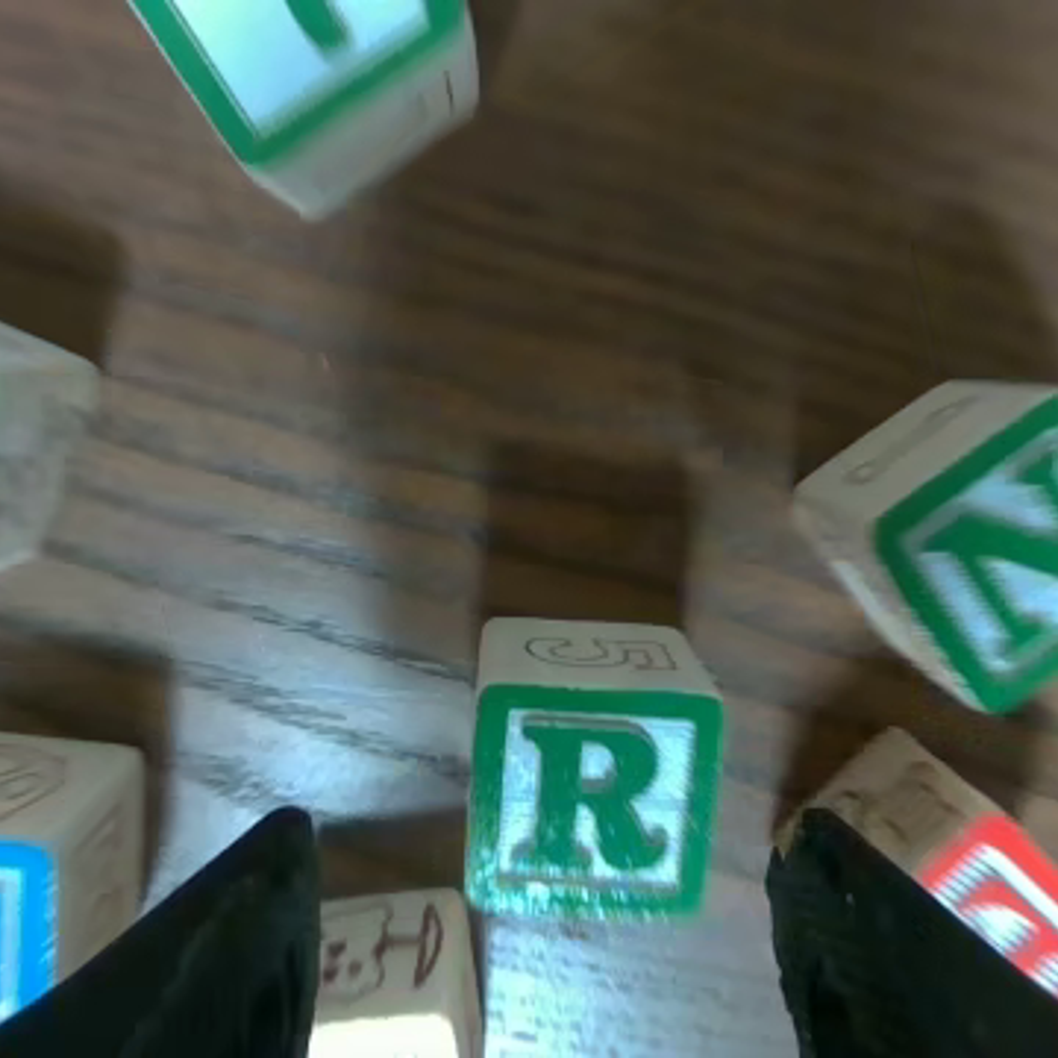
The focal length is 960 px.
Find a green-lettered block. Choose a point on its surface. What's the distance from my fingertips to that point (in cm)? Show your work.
Where the fingertips would meet: pixel (532, 868), depth ≈ 9.5 cm
Green-lettered block: pixel (598, 695), depth ≈ 11.4 cm
Ahead = object depth − fingertip depth = 11.4 − 9.5 = 1.9 cm
Right of the fingertips ≈ 0.8 cm
Down from the fingertips ≈ -1.4 cm
Distance = √(ahead² + right² + down²) = √(1.9² + 0.8² + (-1.4)²) = 2.5 cm
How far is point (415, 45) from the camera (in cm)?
10.1
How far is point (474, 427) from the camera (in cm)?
13.8
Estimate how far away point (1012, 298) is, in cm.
13.7
